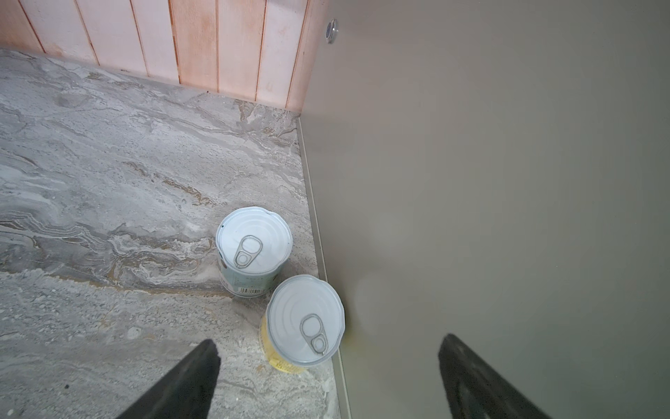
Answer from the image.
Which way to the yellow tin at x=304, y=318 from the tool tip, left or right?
left
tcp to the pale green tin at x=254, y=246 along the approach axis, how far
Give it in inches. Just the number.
5.5
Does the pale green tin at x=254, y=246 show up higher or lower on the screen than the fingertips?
Higher.
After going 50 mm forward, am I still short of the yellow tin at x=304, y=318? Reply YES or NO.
YES.
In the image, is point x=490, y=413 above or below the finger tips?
Below.
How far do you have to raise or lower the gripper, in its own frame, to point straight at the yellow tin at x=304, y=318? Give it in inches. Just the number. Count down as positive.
3.5
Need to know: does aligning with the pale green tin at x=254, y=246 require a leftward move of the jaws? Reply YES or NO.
YES.
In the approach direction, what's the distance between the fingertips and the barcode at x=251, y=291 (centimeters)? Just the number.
13.3
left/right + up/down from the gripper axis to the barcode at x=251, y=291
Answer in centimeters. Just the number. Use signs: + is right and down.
(-8.0, 9.3)
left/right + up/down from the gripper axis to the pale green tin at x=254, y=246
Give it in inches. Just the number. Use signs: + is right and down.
(-2.8, 1.7)
